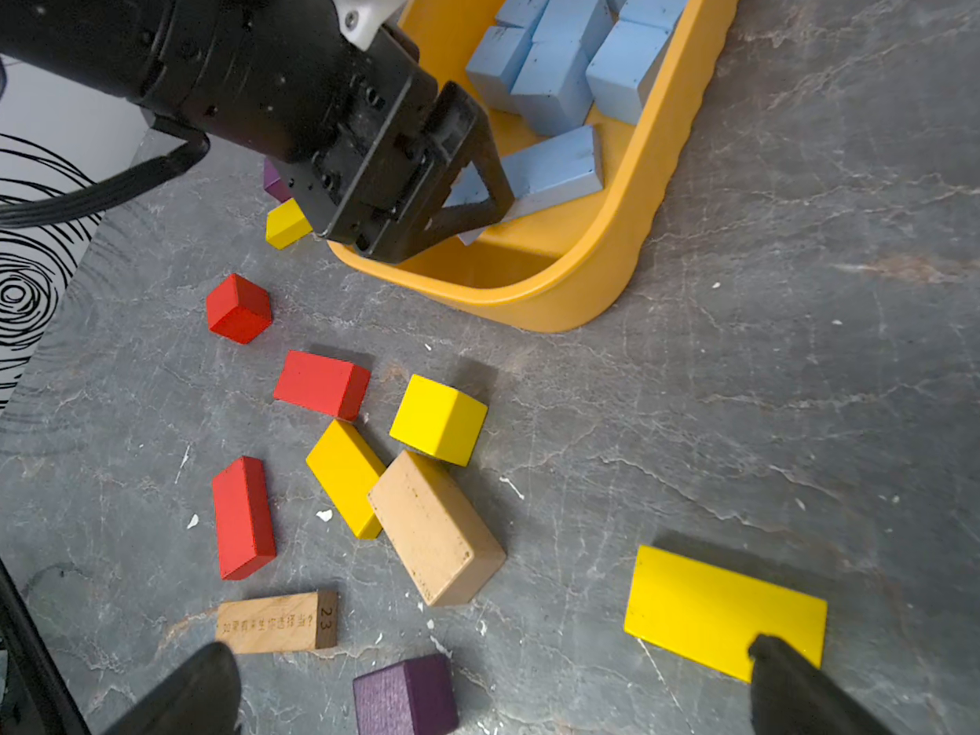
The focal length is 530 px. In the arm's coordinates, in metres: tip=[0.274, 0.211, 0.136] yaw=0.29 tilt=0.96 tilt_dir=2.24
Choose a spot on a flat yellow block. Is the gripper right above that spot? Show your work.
Flat yellow block: pixel (710, 605)
Where the gripper would land: (642, 634)
Offset right in the image ~ 0.024 m
Offset up in the image ~ 0.010 m
Image right, in the arm's axes = (cos(yaw), sin(yaw)) = (cos(0.29), sin(0.29)) = (0.958, 0.286)
Image up, in the arm's axes = (-sin(yaw), cos(yaw)) = (-0.286, 0.958)
Move = offset right * image right + offset up * image up = 0.024 * (0.958, 0.286) + 0.010 * (-0.286, 0.958) = (0.020, 0.016) m
Goal = tip + move = (0.274, 0.211) + (0.020, 0.016) = (0.294, 0.227) m
Distance to move = sqrt(0.020**2 + 0.016**2) = 0.026 m
Lined up (within 0.02 m)? 0.026 >= 0.02, so no
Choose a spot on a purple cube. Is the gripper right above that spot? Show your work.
Purple cube: pixel (403, 707)
Where the gripper would land: (642, 634)
Offset right in the image ~ -0.093 m
Offset up in the image ~ -0.025 m
Image right, in the arm's axes = (cos(yaw), sin(yaw)) = (cos(0.29), sin(0.29)) = (0.958, 0.286)
Image up, in the arm's axes = (-sin(yaw), cos(yaw)) = (-0.286, 0.958)
Move = offset right * image right + offset up * image up = -0.093 * (0.958, 0.286) + (-0.025) * (-0.286, 0.958) = (-0.082, -0.051) m
Goal = tip + move = (0.274, 0.211) + (-0.082, -0.051) = (0.192, 0.160) m
Distance to move = sqrt((-0.082)**2 + (-0.051)**2) = 0.097 m
Lined up (within 0.02 m)? 0.097 >= 0.02, so no
